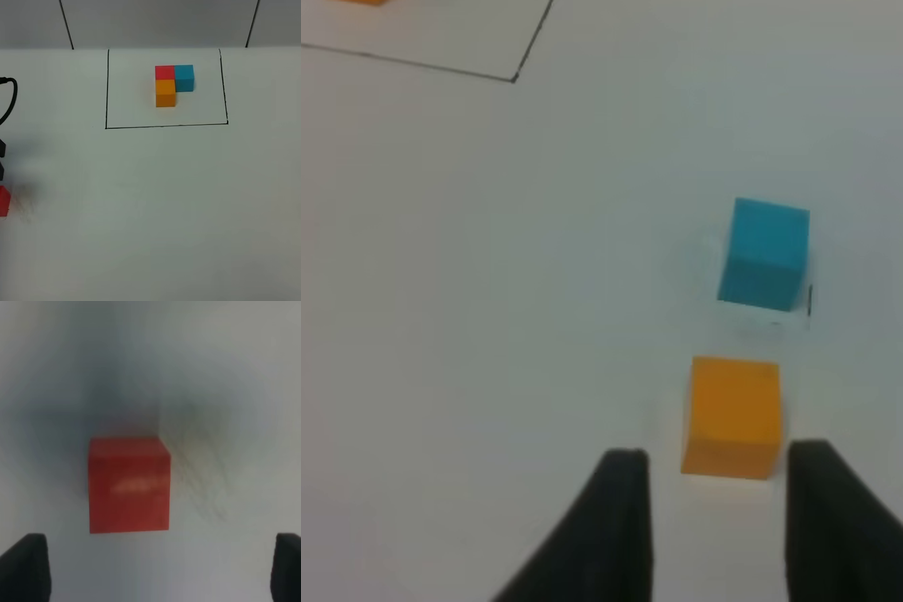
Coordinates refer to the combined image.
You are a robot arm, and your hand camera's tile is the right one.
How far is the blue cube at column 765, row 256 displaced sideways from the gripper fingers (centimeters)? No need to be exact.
5 to the right
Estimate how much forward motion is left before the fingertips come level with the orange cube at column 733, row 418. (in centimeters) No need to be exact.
20
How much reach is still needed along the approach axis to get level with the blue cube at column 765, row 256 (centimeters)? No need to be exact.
28
